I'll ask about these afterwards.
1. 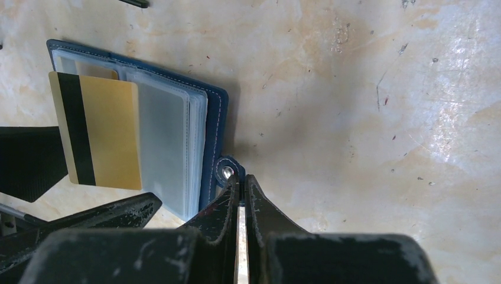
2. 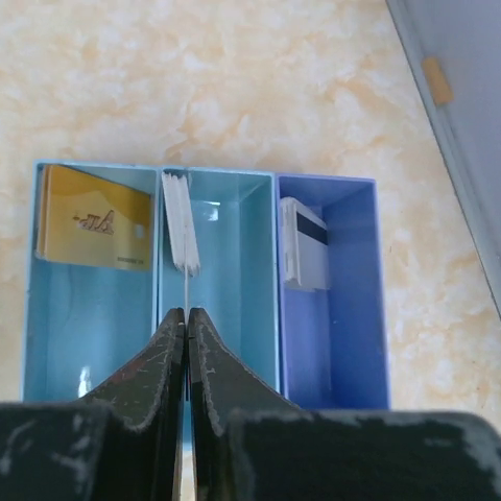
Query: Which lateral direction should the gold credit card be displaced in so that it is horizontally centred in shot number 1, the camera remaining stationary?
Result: Right.
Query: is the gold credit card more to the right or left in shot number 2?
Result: Left.
